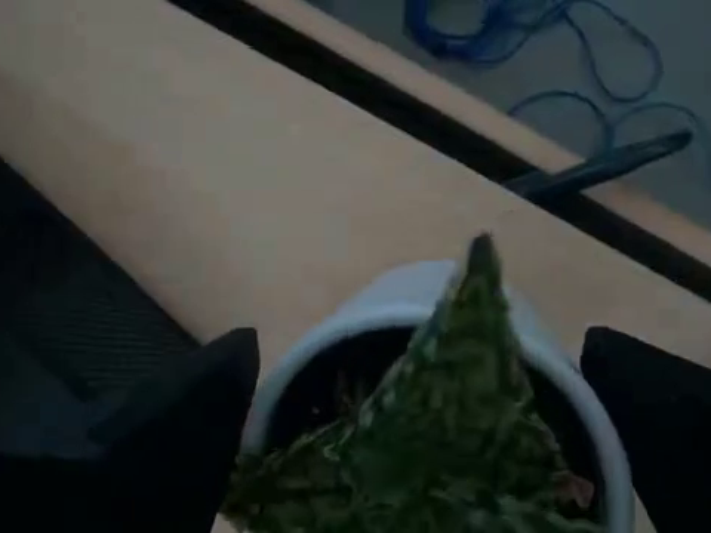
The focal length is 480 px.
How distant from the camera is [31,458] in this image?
47 millimetres

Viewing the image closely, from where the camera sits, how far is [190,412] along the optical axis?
2.99 inches

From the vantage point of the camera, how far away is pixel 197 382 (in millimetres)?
79

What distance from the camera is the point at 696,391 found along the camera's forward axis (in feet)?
0.236

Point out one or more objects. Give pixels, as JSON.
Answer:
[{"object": "white pot", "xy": [387, 289]}]

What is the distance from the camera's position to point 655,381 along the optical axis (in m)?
0.080

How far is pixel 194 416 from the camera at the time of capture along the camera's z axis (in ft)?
0.255

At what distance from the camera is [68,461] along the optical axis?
0.052 meters

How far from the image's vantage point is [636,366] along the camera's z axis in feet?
0.281
